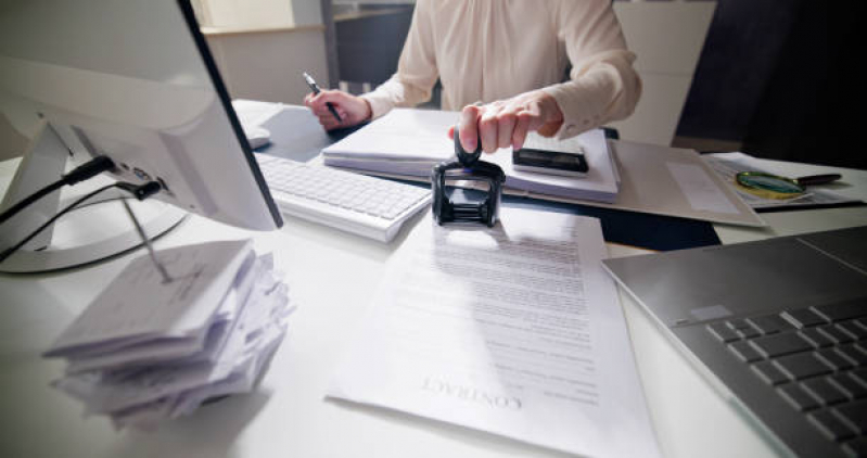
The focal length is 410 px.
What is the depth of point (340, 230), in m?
0.371
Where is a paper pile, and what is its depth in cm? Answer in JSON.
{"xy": [433, 148], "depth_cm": 46.3}
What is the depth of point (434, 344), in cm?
26.3
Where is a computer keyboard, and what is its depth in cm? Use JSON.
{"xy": [343, 198], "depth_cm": 38.3}
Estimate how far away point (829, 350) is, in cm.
24.6
